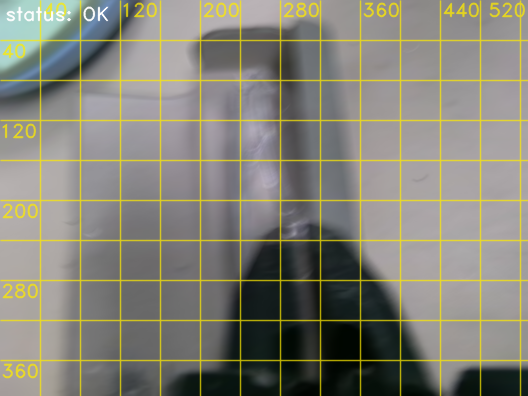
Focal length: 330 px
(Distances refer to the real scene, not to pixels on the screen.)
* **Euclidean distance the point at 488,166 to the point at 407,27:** 6.9 cm
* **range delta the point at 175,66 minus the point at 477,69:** 3.2 cm
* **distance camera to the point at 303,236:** 9.6 cm
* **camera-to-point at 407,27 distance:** 14.0 cm
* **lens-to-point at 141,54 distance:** 17.0 cm
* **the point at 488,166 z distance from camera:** 12.7 cm
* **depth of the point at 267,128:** 11.9 cm
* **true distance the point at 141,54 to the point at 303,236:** 13.8 cm
